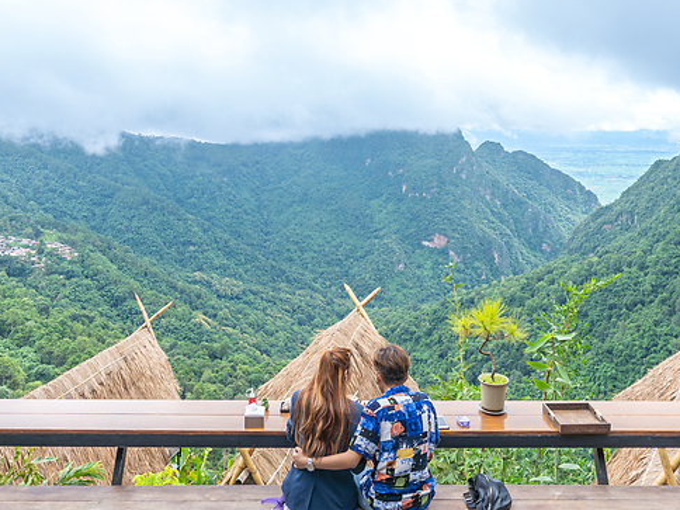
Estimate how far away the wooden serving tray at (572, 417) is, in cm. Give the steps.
Endpoints: (543, 403), (610, 430)
Real span ≈ 31.6 cm
Span in the image = √((610 − 543)² + (430 − 403)²) = 72 px
Focal length ≈ 550 px
Depth = focal length × real span / span in the image = 550 × 31.6 / 72 = 241.4 cm
